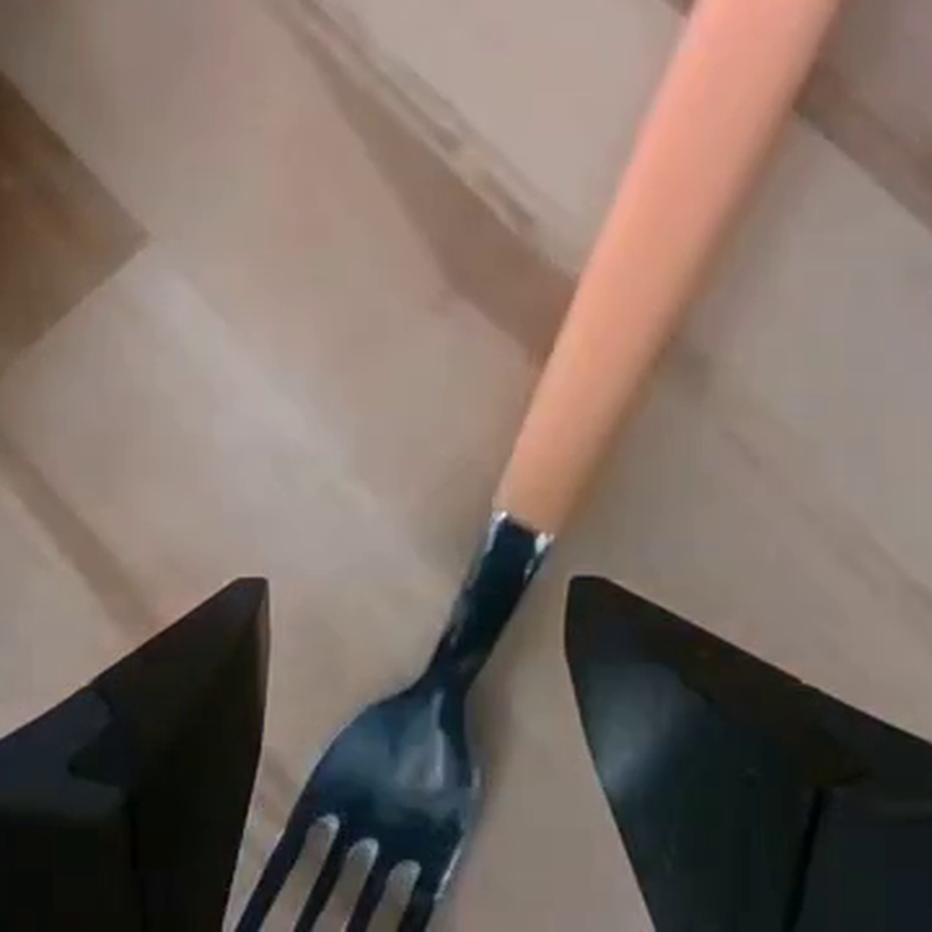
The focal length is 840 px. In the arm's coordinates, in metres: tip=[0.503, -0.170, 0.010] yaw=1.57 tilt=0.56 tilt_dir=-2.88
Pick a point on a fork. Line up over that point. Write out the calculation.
Fork: pixel (389, 790)
Where the gripper would land: (431, 620)
Offset right in the image ≈ -0.005 m
Offset up in the image ≈ -0.022 m
Image right, in the arm's axes = (cos(yaw), sin(yaw)) = (cos(1.57), sin(1.57)) = (0.001, 1.000)
Image up, in the arm's axes = (-sin(yaw), cos(yaw)) = (-1.000, 0.001)
Move = offset right × image right + offset up × image up = -0.005 × (0.001, 1.000) + (-0.022) × (-1.000, 0.001) = (0.022, -0.005) m
Goal = tip + move = (0.503, -0.170) + (0.022, -0.005) = (0.525, -0.175) m
Length of the move = √(0.022² + (-0.005)²) = 0.023 m
Lined up to begin with (within 0.02 m)? 0.023 ≥ 0.02, so no
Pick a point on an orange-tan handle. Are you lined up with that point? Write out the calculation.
Orange-tan handle: pixel (746, 50)
Where the gripper would land: (431, 620)
Offset right in the image ≈ 0.041 m
Offset up in the image ≈ 0.065 m
Image right, in the arm's axes = (cos(yaw), sin(yaw)) = (cos(1.57), sin(1.57)) = (0.001, 1.000)
Image up, in the arm's axes = (-sin(yaw), cos(yaw)) = (-1.000, 0.001)
Move = offset right × image right + offset up × image up = 0.041 × (0.001, 1.000) + 0.065 × (-1.000, 0.001) = (-0.065, 0.041) m
Goal = tip + move = (0.503, -0.170) + (-0.065, 0.041) = (0.438, -0.129) m
Length of the move = √((-0.065)² + 0.041²) = 0.077 m
Lined up (within 0.02 m)? 0.077 ≥ 0.02, so no
